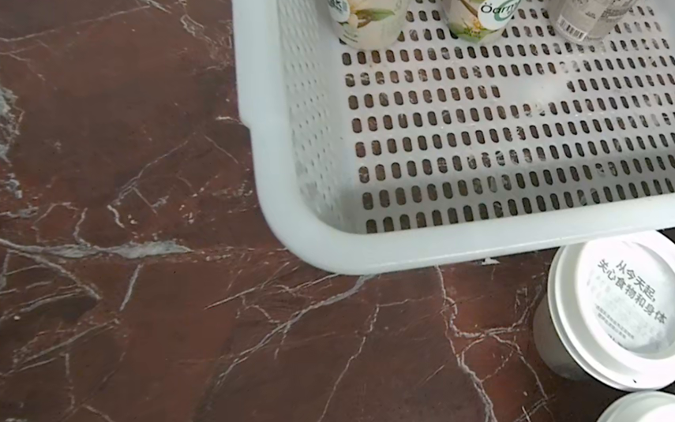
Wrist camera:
Out of the surface at (272, 83) and the surface at (464, 118), the one further from the camera is the surface at (464, 118).
The camera sees the surface at (511, 105) at a depth of 337 mm.
By my estimate, the surface at (449, 221) is 306 mm from the camera.
Taking depth into account, the surface at (272, 83) and the surface at (116, 186) are 138 mm apart.
The distance between the lens and the surface at (116, 186) is 321 mm.
The distance between the lens and the surface at (435, 293) is 296 mm.
The z-distance from the camera to the surface at (300, 391) is 280 mm.
Taking depth into account, the surface at (464, 118) and the surface at (300, 391) are 176 mm apart.
